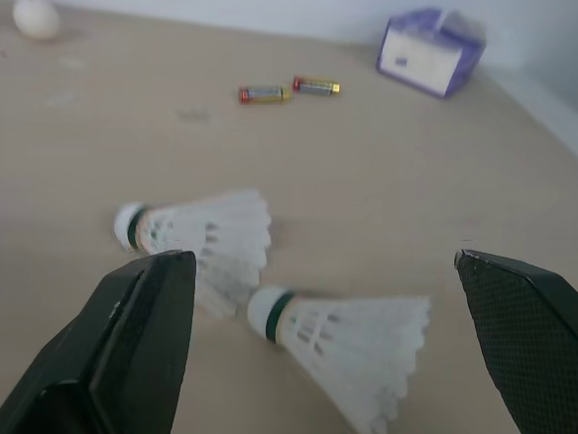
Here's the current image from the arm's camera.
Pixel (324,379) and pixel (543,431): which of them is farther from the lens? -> pixel (324,379)
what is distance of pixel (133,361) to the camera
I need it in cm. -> roughly 6.2 cm
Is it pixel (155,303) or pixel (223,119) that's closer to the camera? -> pixel (155,303)
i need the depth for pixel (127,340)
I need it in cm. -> roughly 6.2 cm
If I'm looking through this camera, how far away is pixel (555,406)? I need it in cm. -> roughly 6.5 cm
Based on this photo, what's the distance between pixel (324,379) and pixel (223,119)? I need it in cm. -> roughly 24.5 cm
